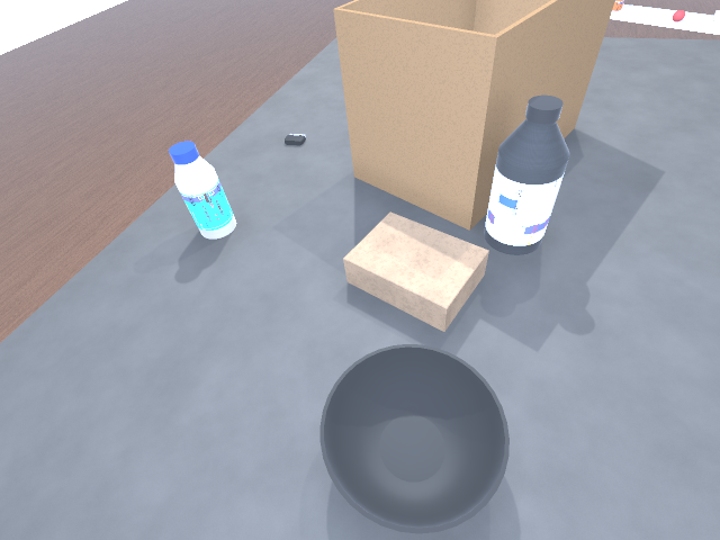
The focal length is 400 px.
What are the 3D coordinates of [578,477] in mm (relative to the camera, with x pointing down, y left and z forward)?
(159, -168, 308)

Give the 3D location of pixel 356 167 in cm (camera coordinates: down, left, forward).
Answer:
(-15.0, 0.6, 58.8)

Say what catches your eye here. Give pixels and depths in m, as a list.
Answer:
- bottle (201, 191): 0.485 m
- bowl (414, 439): 0.335 m
- box (416, 269): 0.413 m

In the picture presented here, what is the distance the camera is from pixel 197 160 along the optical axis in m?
0.474

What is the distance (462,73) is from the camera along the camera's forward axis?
1.257 feet

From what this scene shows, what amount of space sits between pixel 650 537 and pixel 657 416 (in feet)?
0.309

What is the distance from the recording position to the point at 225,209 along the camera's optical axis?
523 millimetres

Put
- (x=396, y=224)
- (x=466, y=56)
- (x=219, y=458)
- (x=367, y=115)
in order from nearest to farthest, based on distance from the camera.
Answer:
(x=219, y=458) → (x=466, y=56) → (x=396, y=224) → (x=367, y=115)

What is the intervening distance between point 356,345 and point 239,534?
0.182 m

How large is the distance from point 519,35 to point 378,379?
337 millimetres

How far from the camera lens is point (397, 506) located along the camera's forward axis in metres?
0.294

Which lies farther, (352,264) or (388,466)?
(352,264)

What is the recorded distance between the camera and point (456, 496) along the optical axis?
293 millimetres

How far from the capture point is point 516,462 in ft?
1.046

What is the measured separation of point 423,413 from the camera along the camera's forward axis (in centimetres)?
34.8

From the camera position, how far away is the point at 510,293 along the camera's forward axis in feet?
1.417

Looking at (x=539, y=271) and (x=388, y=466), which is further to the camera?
(x=539, y=271)

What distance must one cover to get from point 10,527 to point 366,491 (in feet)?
0.947
